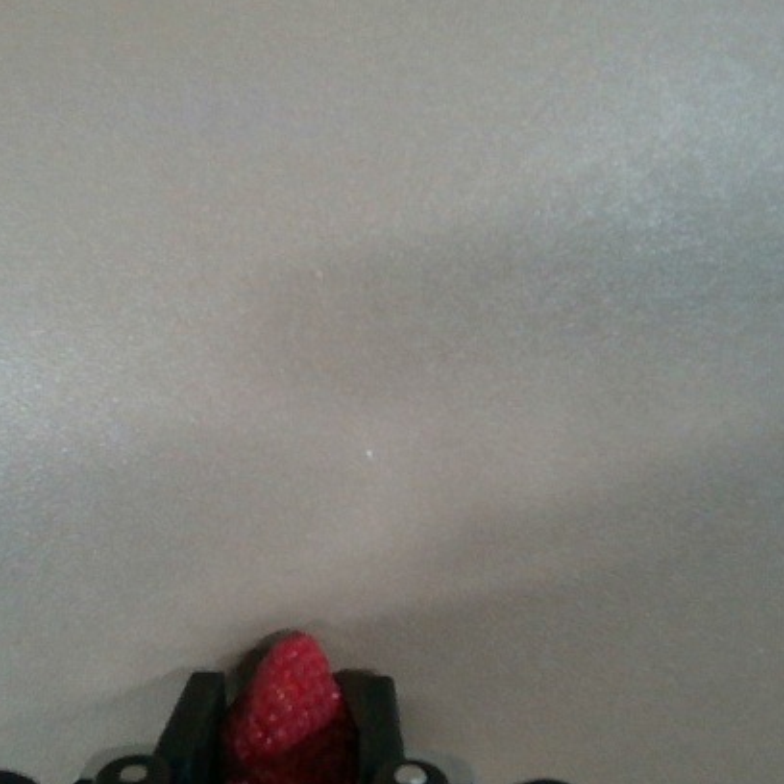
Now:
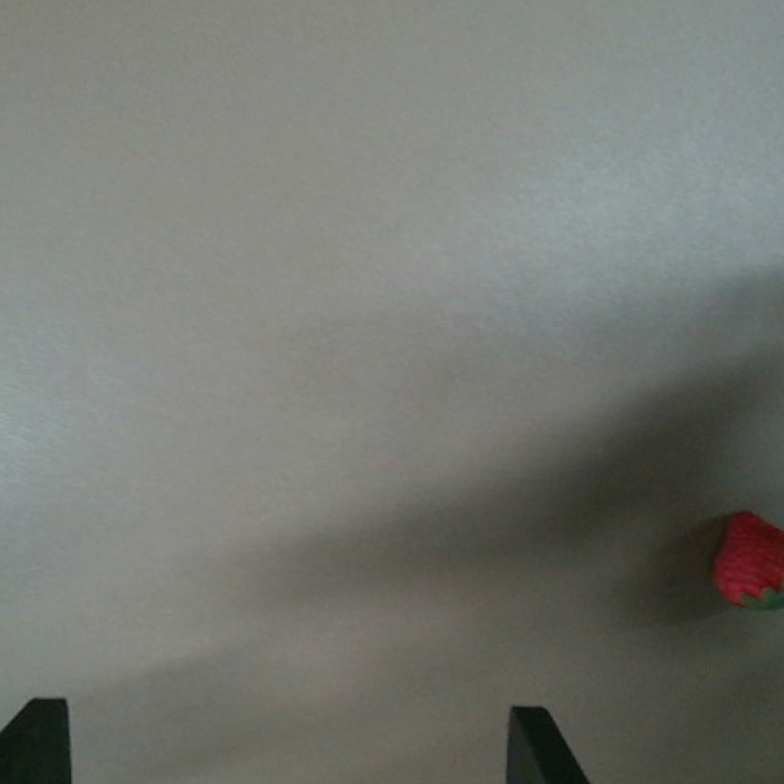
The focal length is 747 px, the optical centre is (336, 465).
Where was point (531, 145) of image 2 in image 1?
out of view
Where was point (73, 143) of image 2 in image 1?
out of view
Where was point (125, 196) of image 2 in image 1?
out of view
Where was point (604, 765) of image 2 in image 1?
out of view
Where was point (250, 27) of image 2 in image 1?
out of view
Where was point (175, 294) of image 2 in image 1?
out of view
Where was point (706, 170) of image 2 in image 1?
out of view
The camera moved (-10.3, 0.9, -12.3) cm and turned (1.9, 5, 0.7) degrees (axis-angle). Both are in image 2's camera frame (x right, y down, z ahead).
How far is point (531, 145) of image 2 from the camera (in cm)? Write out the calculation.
Same point in image 1: out of view, so can't triangulate
Depth by eye ≈ 26.0 cm
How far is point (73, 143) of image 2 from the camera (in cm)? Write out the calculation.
Same point in image 1: out of view, so can't triangulate
Depth by eye ≈ 24.7 cm
